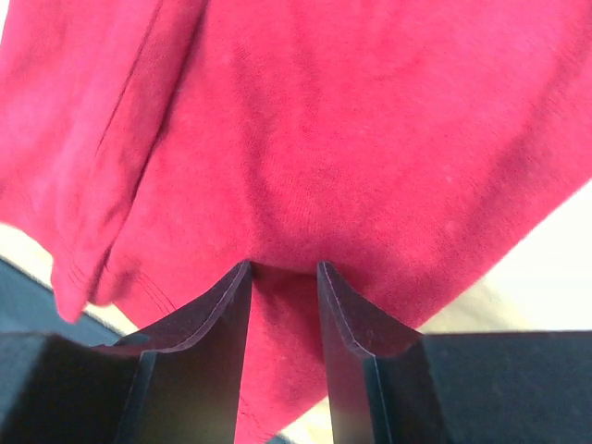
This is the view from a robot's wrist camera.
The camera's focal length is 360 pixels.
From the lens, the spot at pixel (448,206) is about 12.8 centimetres away.
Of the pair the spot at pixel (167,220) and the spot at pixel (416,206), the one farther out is the spot at pixel (167,220).
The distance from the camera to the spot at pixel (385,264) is 13.9 centimetres.
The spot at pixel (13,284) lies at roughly 22.3 centimetres from the camera.
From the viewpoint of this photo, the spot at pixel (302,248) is 14.6 centimetres away.
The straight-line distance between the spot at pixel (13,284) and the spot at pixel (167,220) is 14.2 centimetres.
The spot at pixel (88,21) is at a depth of 14.8 centimetres.
